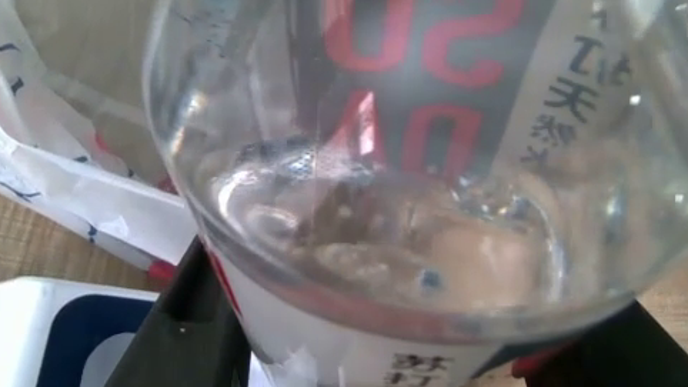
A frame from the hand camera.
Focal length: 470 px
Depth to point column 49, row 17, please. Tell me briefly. Looks like 8.7 inches.
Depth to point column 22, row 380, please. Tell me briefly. Looks like 5.1 inches.
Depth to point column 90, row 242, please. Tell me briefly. Looks like 8.0 inches.
